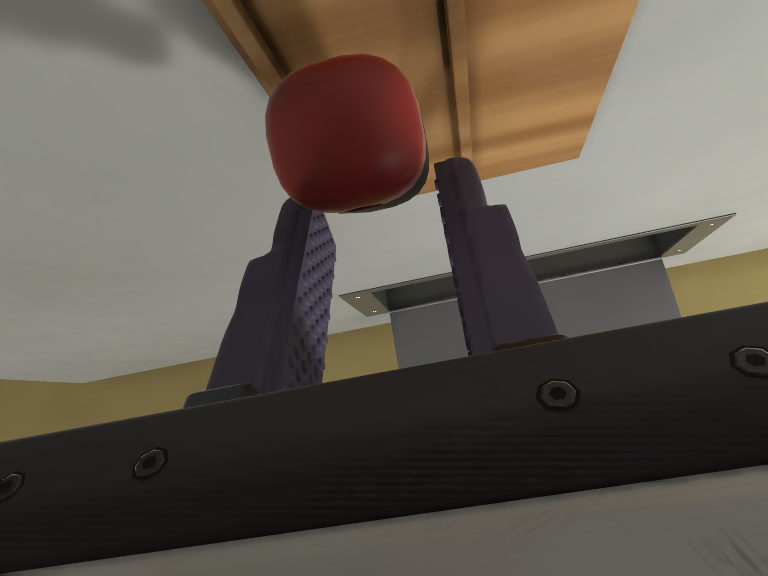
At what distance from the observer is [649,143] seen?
12.48 inches

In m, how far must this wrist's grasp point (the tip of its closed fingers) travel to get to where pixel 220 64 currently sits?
0.092

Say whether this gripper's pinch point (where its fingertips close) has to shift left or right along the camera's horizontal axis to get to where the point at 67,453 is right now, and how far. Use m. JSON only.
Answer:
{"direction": "left", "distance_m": 0.042}

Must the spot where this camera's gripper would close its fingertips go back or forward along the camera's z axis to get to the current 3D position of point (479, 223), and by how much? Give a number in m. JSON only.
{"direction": "back", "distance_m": 0.039}

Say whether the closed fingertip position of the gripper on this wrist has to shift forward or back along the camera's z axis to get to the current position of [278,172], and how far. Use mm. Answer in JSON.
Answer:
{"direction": "back", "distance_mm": 45}

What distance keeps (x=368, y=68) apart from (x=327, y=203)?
0.026m

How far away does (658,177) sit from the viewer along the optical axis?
0.374 metres

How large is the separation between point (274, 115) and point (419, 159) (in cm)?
3.0

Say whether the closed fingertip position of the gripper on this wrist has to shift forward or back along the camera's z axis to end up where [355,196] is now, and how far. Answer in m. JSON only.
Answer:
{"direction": "back", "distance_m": 0.048}

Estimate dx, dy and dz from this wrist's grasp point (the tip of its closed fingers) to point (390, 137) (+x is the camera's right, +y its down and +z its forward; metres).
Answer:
(0.002, -0.005, -0.052)

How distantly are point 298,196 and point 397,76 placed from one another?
0.030 metres

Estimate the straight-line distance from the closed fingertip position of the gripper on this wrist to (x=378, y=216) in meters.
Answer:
0.209

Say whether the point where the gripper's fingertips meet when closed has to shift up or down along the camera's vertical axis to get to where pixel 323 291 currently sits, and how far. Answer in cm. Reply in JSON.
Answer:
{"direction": "down", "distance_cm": 2.4}

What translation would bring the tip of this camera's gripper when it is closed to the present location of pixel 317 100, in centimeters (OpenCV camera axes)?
(-1.2, -1.2, -5.3)

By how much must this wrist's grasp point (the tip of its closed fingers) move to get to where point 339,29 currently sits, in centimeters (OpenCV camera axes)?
(-1.4, -6.3, 2.5)

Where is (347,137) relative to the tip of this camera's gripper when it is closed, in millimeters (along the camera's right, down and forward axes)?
(-6, -5, -53)

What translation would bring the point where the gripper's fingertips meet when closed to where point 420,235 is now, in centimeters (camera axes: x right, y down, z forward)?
(2.9, -1.8, 26.0)

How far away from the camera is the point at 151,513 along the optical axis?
60 mm

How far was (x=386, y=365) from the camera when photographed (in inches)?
31.34

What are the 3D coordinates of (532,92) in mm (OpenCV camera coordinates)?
(66, -86, 232)
